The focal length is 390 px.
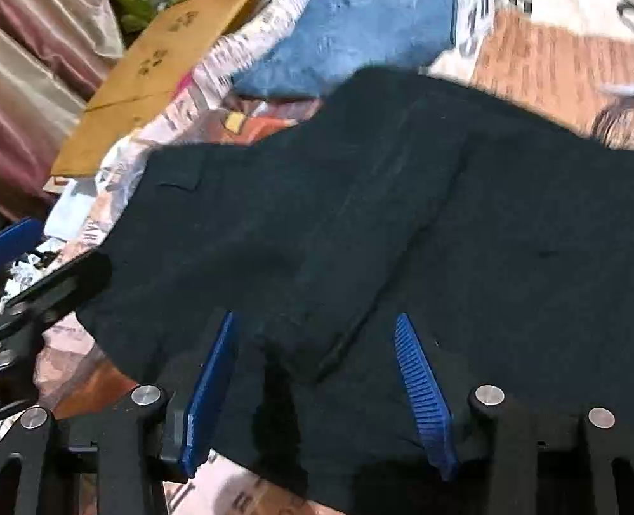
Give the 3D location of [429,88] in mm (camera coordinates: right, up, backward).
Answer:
(70, 103, -219)

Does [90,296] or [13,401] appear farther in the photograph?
[90,296]

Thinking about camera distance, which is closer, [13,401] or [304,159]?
[13,401]

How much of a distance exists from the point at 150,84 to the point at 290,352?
0.636m

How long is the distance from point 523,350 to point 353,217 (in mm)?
103

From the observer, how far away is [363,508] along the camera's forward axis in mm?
111

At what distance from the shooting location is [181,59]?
0.606 meters

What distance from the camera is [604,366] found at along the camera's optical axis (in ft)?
0.401

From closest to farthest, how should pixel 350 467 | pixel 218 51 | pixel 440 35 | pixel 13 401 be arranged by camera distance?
pixel 13 401, pixel 350 467, pixel 440 35, pixel 218 51

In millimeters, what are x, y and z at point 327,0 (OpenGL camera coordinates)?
(14, 326, -421)

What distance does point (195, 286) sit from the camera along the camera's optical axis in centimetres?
23.2

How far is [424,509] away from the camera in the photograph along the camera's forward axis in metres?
0.105

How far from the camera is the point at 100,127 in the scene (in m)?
0.626

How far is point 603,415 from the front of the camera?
2.50 inches

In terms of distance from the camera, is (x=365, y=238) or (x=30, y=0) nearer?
(x=365, y=238)

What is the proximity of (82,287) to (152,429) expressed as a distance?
0.295 ft

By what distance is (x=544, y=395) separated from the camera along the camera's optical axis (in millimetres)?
123

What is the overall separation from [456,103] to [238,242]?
153 millimetres

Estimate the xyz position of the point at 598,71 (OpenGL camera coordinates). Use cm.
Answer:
(21.9, 13.8, -21.8)

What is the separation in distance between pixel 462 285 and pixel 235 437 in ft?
0.374

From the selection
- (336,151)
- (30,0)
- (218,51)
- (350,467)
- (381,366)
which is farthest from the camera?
(30,0)

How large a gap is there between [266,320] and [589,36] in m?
0.328

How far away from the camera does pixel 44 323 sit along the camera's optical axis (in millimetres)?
116
